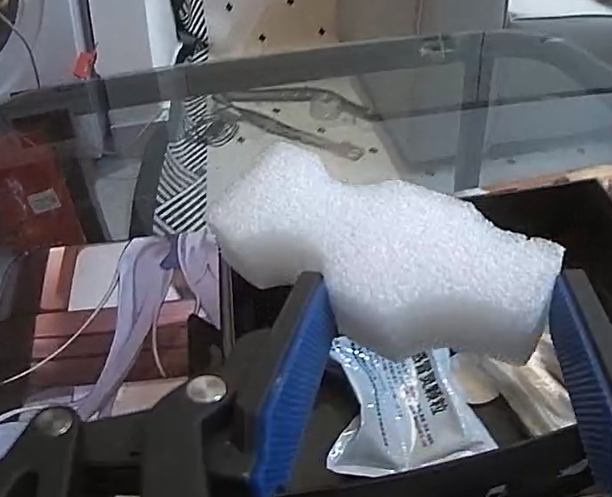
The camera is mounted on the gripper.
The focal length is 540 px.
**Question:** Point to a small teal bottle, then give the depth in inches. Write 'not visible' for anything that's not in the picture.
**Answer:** not visible

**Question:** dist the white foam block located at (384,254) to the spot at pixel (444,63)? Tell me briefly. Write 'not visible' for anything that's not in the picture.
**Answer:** Straight line: 19.6 in.

